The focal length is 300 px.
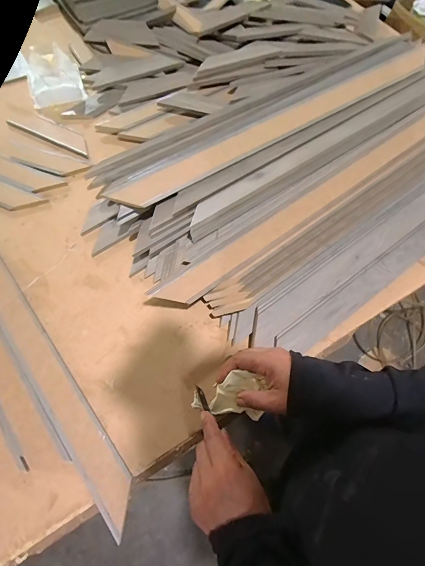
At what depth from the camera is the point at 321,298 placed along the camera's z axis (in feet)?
1.414

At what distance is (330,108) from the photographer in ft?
1.696

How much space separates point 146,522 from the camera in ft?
3.242

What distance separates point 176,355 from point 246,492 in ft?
0.602

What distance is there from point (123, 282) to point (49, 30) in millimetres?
703

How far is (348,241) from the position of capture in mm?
448

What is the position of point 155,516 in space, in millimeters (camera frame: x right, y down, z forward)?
(-190, 774, 1007)

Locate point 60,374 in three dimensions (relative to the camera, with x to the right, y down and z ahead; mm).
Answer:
(-201, 121, 401)

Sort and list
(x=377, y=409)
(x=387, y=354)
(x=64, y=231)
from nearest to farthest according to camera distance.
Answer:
(x=377, y=409) < (x=64, y=231) < (x=387, y=354)

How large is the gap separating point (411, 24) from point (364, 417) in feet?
6.660

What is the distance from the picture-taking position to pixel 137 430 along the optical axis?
15.02 inches

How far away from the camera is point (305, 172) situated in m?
0.467

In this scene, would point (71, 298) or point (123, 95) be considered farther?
point (123, 95)

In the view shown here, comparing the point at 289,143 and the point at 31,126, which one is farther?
the point at 31,126

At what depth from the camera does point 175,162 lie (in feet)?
1.465

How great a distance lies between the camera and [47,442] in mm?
368

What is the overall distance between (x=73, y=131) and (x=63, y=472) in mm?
572

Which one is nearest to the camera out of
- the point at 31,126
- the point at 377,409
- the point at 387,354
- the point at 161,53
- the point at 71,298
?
the point at 377,409

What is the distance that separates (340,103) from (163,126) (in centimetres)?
32.0

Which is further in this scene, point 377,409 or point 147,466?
point 147,466

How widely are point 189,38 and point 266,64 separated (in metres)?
0.181

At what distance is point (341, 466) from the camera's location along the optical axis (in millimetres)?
287

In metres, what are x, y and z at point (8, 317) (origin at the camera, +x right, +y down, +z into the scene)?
(-0.290, 0.048, 0.431)
